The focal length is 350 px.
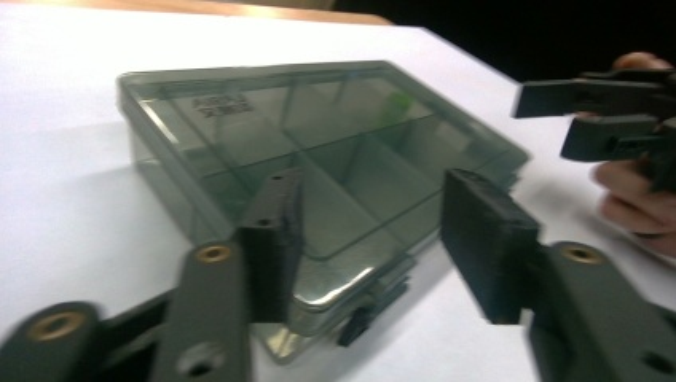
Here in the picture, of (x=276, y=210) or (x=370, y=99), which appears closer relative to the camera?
(x=276, y=210)

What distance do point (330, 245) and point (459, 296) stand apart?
9.8 cm

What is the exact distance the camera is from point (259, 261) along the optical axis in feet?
0.245

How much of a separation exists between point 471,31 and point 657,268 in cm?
105.3

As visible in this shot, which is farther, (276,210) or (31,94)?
(31,94)

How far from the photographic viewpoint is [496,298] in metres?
0.073

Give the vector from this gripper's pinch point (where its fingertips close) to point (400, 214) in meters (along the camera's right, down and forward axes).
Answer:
(0.016, 0.007, 0.029)

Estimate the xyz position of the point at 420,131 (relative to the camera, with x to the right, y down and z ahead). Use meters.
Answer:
(0.053, -0.039, 0.222)

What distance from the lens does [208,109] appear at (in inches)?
6.32

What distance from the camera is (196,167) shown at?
0.127 meters

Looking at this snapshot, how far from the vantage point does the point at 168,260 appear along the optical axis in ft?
0.469

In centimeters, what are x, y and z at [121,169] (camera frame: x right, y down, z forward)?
(-10.7, -1.1, 17.1)

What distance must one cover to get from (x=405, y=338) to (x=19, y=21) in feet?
1.053

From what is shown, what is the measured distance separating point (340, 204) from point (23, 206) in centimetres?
13.0

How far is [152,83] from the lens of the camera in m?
0.154

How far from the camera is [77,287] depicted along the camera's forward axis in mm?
124

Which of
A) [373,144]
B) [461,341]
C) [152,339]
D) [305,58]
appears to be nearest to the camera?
[152,339]

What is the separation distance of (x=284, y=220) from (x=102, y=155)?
144 mm

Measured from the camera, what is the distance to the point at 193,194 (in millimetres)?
124

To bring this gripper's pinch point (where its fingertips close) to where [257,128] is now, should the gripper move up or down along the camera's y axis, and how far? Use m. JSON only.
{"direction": "up", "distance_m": 0.032}

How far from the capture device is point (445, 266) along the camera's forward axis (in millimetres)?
193

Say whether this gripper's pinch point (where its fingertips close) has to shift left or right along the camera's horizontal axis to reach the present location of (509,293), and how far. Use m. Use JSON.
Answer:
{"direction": "right", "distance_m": 0.026}

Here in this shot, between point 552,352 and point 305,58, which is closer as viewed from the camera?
point 552,352

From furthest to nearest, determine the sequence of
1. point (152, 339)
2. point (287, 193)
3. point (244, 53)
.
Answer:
point (244, 53) > point (287, 193) > point (152, 339)

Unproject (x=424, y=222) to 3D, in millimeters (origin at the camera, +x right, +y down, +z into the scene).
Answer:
(36, 13, 143)

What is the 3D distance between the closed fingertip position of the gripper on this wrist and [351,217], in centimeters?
2.3

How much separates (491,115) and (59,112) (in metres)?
0.399
